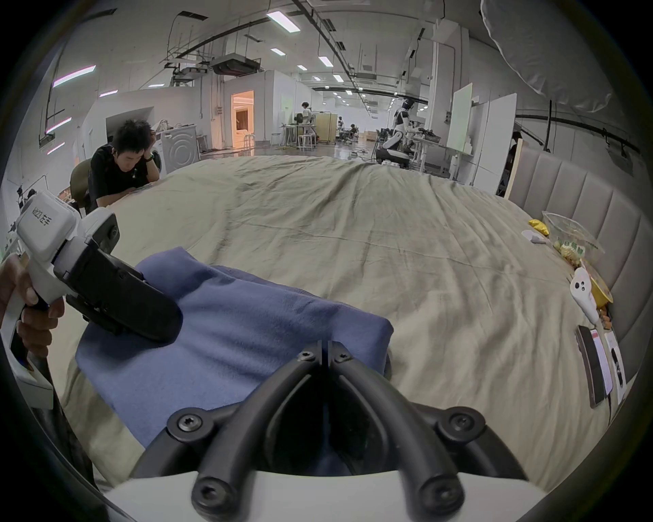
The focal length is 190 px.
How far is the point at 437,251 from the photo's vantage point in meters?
0.258

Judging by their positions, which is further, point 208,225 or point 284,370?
point 208,225

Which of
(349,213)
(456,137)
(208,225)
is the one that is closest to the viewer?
(208,225)

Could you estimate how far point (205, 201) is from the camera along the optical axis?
1.170 feet

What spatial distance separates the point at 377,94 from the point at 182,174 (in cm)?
695.8

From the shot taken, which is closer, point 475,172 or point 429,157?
point 475,172

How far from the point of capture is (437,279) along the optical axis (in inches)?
8.25

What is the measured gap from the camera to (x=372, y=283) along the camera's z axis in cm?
19.8

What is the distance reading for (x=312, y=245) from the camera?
0.246m

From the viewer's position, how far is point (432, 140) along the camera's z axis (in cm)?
292.4

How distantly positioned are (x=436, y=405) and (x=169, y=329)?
0.225 meters

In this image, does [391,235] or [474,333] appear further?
[391,235]

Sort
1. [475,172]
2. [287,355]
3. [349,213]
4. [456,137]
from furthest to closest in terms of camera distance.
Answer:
[456,137]
[475,172]
[349,213]
[287,355]

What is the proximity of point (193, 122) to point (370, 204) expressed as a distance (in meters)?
7.985

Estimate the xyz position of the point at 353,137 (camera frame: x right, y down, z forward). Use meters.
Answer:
(0.917, -4.186, 5.613)

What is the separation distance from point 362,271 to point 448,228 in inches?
9.41

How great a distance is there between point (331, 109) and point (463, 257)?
7.423 meters

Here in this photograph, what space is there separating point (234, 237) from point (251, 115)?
305.81 inches

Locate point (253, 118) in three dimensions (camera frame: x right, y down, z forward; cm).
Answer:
(-263.2, -511.0, 537.2)

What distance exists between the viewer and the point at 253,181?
47.4cm

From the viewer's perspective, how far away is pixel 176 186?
48.8cm

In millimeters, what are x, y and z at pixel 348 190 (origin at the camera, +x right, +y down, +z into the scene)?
(52, -169, 438)

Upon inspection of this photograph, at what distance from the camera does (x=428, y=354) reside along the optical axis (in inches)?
5.29
